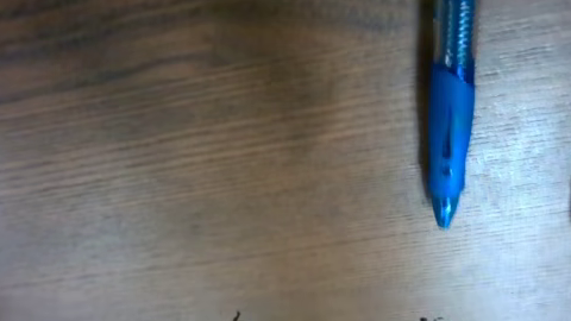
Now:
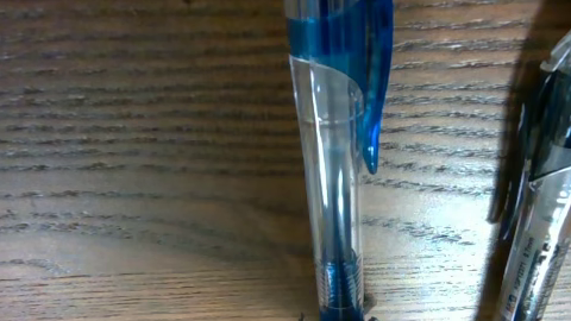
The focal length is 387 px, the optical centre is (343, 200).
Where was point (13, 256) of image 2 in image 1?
[182, 49]
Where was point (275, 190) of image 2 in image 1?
out of view
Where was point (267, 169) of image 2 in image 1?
out of view
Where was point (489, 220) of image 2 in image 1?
out of view
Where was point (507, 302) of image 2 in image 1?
out of view
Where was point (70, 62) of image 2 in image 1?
out of view
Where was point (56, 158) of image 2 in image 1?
out of view
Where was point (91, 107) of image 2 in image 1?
out of view
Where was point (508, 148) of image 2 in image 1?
out of view
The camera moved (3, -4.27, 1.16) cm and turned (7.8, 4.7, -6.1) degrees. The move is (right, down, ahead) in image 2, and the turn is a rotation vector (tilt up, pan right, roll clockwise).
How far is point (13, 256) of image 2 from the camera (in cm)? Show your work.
Match in image 1: (182, 49)
Lens distortion: small
Without the rotation = (182, 49) rotated by (-7.8, -4.7, 6.1) degrees = (166, 85)
Shift in y = 85 − 256 = -171 px
Pixels from centre = 85 − 200 = -115 px
Depth = (focal length × move down − pixels from centre × move ahead) ÷ shift = (387 × (-4.27) − (-115) × 1.16) ÷ (-171) = (-1652.49 − (-133.4)) ÷ (-171) = -1519.09 ÷ (-171) = 8.9 cm
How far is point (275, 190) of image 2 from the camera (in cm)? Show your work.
Match in image 1: out of view, so can't triangulate
Depth ≈ 8.0 cm
